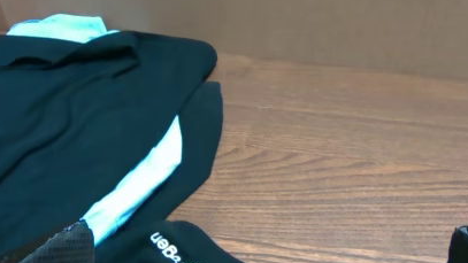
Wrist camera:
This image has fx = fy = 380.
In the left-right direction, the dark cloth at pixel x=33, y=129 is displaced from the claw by 24.0 cm to the left.
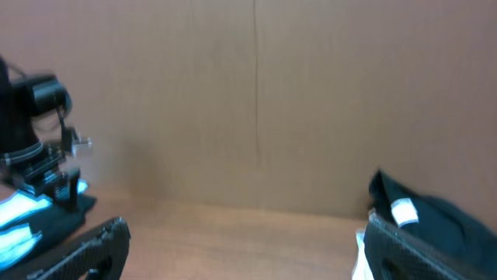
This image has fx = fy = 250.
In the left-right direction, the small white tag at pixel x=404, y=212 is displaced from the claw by 24.2 cm to the right.
